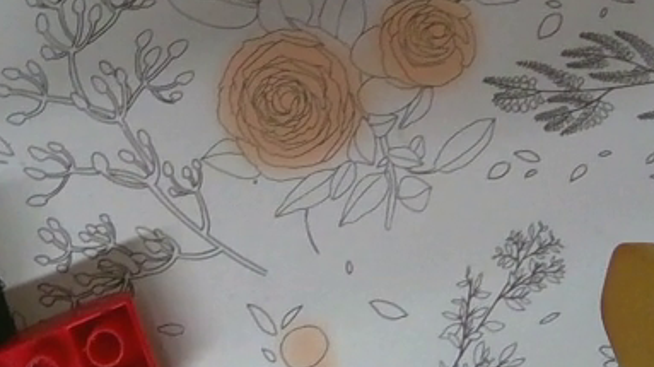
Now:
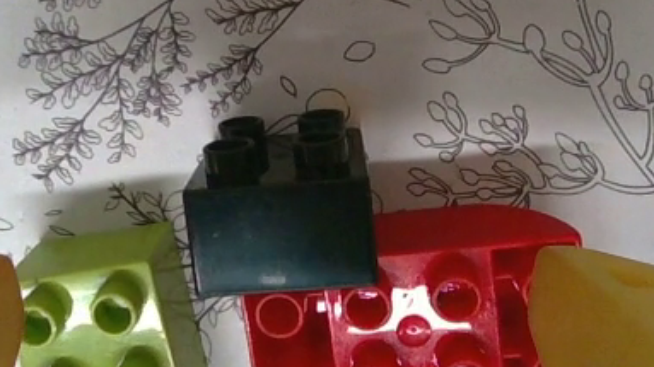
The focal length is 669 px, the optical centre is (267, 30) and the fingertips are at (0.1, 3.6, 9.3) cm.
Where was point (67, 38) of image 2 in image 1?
out of view
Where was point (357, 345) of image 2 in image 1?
out of view
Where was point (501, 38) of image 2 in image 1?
[77, 168]
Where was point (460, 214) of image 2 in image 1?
[79, 310]
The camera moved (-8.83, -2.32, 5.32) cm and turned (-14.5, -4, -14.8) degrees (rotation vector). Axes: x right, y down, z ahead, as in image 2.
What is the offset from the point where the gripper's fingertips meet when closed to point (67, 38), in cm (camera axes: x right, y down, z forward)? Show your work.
Same point in image 1: out of view, so can't triangulate
Depth ≈ 14.3 cm
Right of the camera = (x − centre x) × depth ÷ focal length = (67 − 267) × 14.3 ÷ 669 = -4.3 cm
Down from the camera = (y − centre y) × depth ÷ focal length = (38 − 30) × 14.3 ÷ 669 = 0.2 cm
From the fingertips = (right, down, depth) − fingertips = (-4.3, 0.2, 14.3) − (0.1, 3.6, 9.3) = (-4.4, -3.4, 5.0) cm
Between the fingers? no
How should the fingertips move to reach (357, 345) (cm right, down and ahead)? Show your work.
Same point in image 1: out of view, so can't triangulate
Depth ≈ 12.6 cm
Right of the camera = (x − centre x) × depth ÷ focal length = (357 − 267) × 12.6 ÷ 669 = 1.7 cm
Down from the camera = (y − centre y) × depth ÷ focal length = (345 − 30) × 12.6 ÷ 669 = 5.9 cm
From the fingertips = (right, down, depth) − fingertips = (1.7, 5.9, 12.6) − (0.1, 3.6, 9.3) = (1.6, 2.3, 3.3) cm
Between the fingers? no
